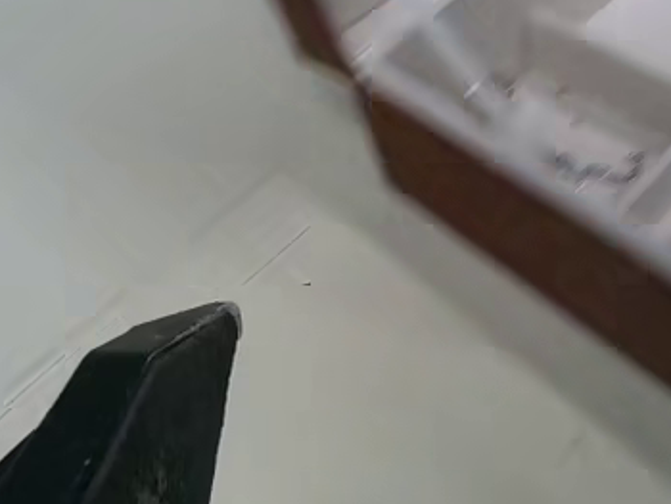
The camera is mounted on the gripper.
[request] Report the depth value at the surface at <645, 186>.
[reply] 22.3 cm
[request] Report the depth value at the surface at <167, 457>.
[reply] 7.7 cm
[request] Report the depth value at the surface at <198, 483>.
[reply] 8.6 cm
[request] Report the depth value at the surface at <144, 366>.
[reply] 7.5 cm
